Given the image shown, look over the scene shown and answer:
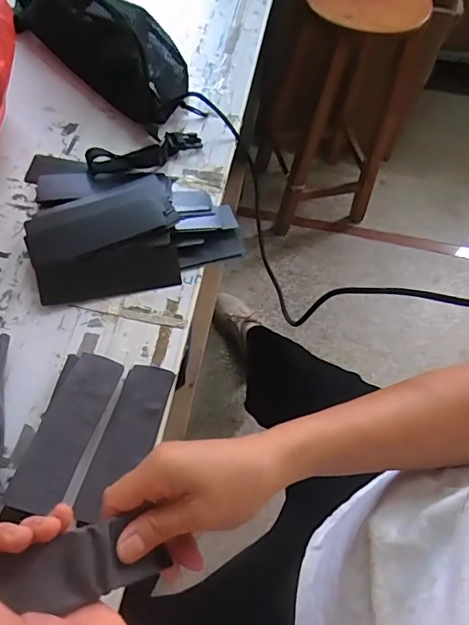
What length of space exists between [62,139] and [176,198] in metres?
0.178

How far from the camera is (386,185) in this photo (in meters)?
1.750

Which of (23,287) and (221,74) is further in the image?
(221,74)

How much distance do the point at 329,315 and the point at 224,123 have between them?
2.908ft

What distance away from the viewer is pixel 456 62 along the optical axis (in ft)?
5.948

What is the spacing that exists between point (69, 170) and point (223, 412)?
0.825 m

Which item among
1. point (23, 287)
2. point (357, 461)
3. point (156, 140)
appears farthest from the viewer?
point (156, 140)

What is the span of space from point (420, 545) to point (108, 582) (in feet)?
0.698

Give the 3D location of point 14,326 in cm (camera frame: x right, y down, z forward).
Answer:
(-22.7, 1.5, 49.7)

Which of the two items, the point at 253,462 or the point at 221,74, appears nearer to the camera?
the point at 253,462

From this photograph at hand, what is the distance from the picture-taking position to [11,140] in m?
0.614

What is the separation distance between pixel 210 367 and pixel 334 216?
0.685m

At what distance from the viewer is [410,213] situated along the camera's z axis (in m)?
1.743

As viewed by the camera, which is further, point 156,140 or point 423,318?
point 423,318

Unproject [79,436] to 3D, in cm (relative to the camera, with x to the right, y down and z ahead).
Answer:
(-13.9, 11.2, 43.1)

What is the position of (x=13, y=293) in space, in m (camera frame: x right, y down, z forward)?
(-0.235, -0.019, 0.513)

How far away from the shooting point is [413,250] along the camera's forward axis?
5.225ft

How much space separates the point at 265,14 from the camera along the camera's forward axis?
0.804 meters

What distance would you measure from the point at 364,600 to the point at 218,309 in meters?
1.055

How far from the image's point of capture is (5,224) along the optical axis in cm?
55.9

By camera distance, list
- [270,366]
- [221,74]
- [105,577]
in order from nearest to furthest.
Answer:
[105,577] → [221,74] → [270,366]

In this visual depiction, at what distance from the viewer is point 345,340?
1.433m

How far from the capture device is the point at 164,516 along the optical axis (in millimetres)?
314
